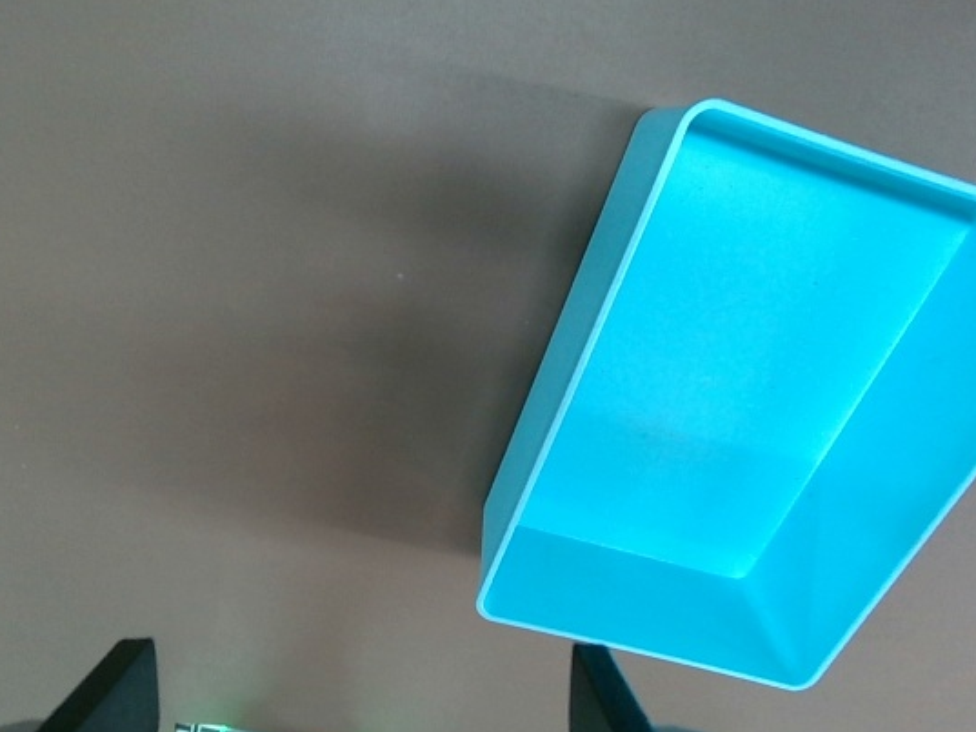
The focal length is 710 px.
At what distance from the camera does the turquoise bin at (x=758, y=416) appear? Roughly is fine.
Roughly 49 centimeters
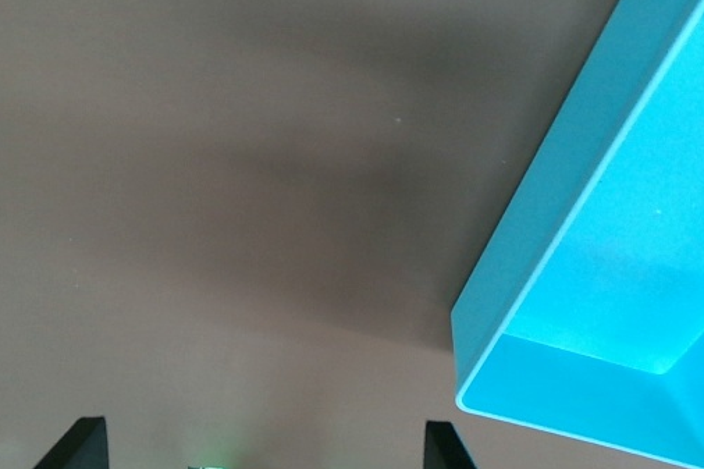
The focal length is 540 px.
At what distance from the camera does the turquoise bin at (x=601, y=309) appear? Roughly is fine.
Roughly 47 centimeters
